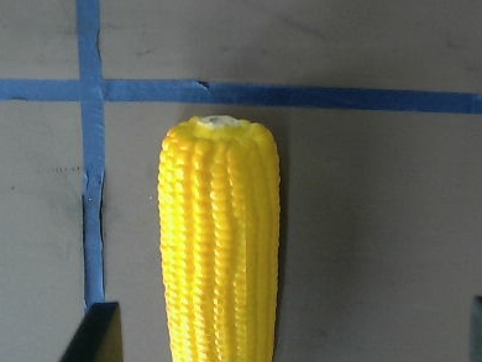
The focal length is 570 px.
Input: You're trying to reach the corn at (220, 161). Move left or right? Answer in a sentence.
Output: To reach the corn, the hand has to go left.
Input: Estimate how far from the lens the corn is. Answer in a sentence.
Output: The z-distance from the camera to the corn is 22.4 cm.
Input: Compute the up-down displacement of the corn from the gripper's pointing axis in the end effector's frame. Answer in a sentence.
Output: To bring the jaws onto the corn vertically in the wrist view, the gripper should travel 3.0 cm up.
